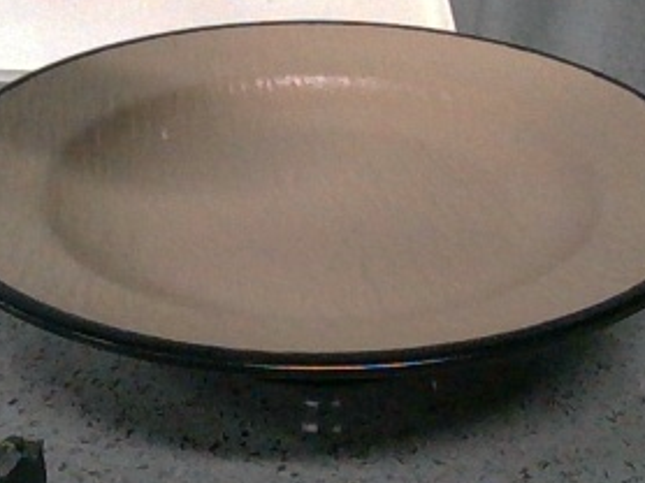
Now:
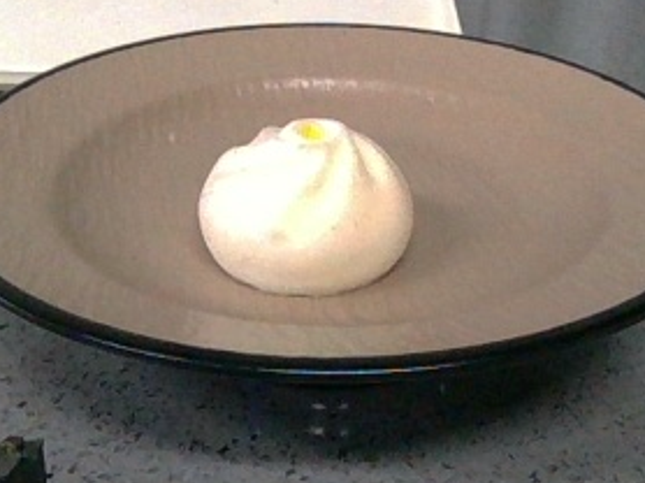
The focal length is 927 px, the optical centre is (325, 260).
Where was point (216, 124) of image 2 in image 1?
[209, 121]
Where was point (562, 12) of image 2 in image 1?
[556, 10]
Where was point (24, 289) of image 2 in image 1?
[13, 285]
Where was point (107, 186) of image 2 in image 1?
[99, 184]
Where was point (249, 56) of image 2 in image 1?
[241, 54]
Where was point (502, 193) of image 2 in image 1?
[494, 190]
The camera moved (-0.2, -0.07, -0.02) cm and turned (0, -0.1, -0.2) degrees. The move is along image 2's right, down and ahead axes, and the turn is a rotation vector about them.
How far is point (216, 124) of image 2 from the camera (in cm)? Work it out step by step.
Same point in image 1: (209, 121)
Lens distortion: small
Without the rotation = (209, 121) rotated by (0, 0.1, 0.2) degrees = (211, 121)
Disparity in x = 211 - 216 = -5 px, too small to triangulate
Depth: about 32.8 cm
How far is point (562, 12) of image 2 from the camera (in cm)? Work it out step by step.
Same point in image 1: (556, 10)
Lens distortion: small
Without the rotation = (556, 10) rotated by (0, 0.1, 0.2) degrees = (559, 11)
Disparity in x = 559 - 562 = -3 px, too small to triangulate
Depth: about 58.0 cm
